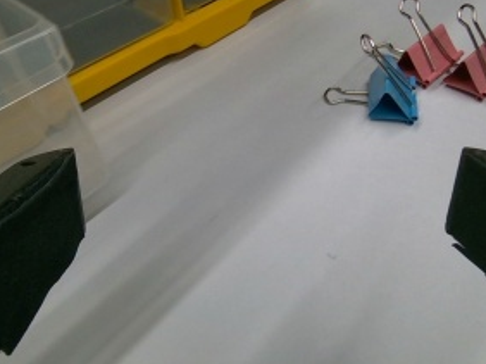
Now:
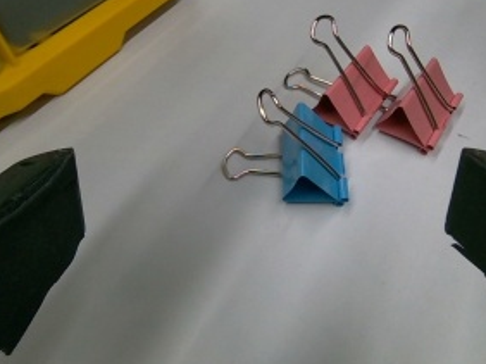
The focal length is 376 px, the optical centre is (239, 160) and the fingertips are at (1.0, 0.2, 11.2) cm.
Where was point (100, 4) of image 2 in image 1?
out of view
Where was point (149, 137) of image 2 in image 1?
[269, 76]
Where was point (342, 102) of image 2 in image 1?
[418, 59]
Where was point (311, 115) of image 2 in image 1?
[395, 66]
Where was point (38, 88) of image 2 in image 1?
[193, 39]
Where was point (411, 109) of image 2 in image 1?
[472, 66]
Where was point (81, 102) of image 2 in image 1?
[218, 54]
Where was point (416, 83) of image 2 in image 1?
[478, 49]
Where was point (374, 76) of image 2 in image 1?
[445, 46]
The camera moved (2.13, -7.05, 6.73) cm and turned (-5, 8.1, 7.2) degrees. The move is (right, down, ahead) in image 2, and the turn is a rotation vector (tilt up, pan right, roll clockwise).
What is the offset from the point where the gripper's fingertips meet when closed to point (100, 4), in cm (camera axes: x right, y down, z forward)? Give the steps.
In image 1: out of view, so can't triangulate
Estimated depth: about 22.8 cm
Right of the camera: about -8.5 cm
Down from the camera: about -9.6 cm
Offset = (right, down, depth) - fingertips = (-8.5, -9.6, 22.8) - (1.0, 0.2, 11.2) = (-9.5, -9.8, 11.6) cm
Would closing now pinch that exact spot? no
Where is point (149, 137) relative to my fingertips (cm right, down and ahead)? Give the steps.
In image 1: (269, 76)
Lens distortion: small
With the camera's turn undone = (269, 76) rotated by (5, -8.1, -7.2) degrees = (203, 41)
Parallax in y = 41 - 137 = -96 px
Pixels from centre = 41 - 160 = -119 px
Depth = (focal length * move down - pixels from centre * move ahead) / parallax = (376 * (-7.05) - (-119) * 6.73) / (-96) = (-2650.8 - (-800.87)) / (-96) = -1849.93 / (-96) = 19.3 cm
Right of the camera = (x - centre x) * depth / focal length = (149 - 239) * 19.3 / 376 = -4.6 cm
Down from the camera = (y - centre y) * depth / focal length = (137 - 160) * 19.3 / 376 = -1.2 cm
Offset = (right, down, depth) - fingertips = (-4.6, -1.2, 19.3) - (1.0, 0.2, 11.2) = (-5.6, -1.4, 8.1) cm
Would closing now pinch that exact spot? no
